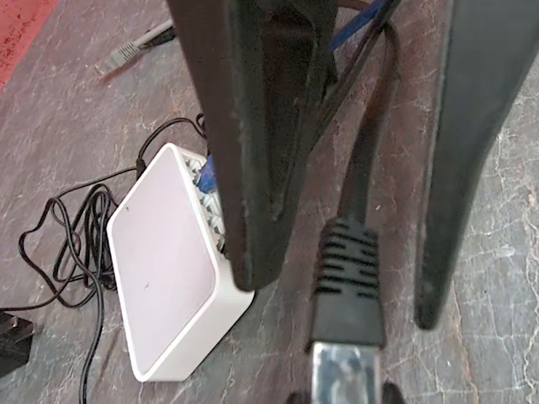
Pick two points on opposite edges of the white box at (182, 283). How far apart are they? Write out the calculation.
Real span ≈ 11.3 cm
Endpoints: (160, 148), (197, 367)
Span in pixels = √((197 − 160)² + (367 − 148)²) = 222 px
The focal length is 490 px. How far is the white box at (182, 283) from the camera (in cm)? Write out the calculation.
Distance = focal length × real span / span in pixels = 490 × 11.3 / 222 = 24.9 cm
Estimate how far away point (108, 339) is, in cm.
28.5
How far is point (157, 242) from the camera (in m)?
0.264
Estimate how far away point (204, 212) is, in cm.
26.0
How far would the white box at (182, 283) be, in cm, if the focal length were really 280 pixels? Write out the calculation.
Distance = focal length × real span / span in pixels = 280 × 11.3 / 222 = 14.3 cm
